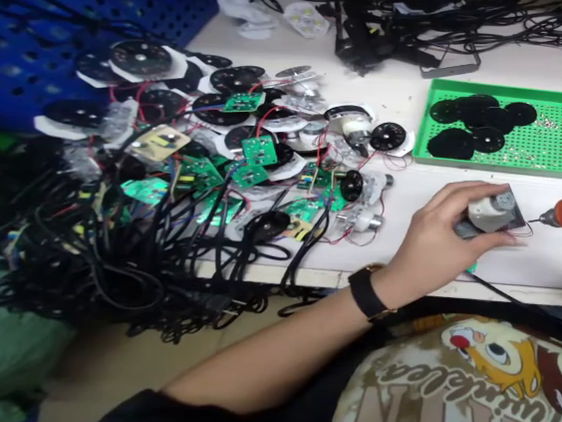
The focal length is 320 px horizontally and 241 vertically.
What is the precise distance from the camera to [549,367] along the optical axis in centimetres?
19.5

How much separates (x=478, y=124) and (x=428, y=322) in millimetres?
291

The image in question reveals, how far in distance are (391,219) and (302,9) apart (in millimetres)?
405

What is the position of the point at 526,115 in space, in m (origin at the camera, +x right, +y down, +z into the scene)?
(0.275, -0.150, 0.311)

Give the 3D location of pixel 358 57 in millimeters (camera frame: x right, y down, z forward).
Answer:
(79, -268, 414)

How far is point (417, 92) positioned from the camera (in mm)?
393

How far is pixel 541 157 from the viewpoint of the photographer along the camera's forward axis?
0.300 m

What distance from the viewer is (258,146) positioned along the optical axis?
391mm

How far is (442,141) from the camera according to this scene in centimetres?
35.5

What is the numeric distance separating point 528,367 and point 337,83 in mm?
469

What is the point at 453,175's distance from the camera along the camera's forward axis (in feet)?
1.146

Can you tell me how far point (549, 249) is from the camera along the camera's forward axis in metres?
0.290

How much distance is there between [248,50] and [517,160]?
0.452m

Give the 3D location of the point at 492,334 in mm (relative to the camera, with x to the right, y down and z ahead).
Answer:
(150, 134, 237)

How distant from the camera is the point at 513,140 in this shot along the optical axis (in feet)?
1.042

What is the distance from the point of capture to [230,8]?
49.4 cm
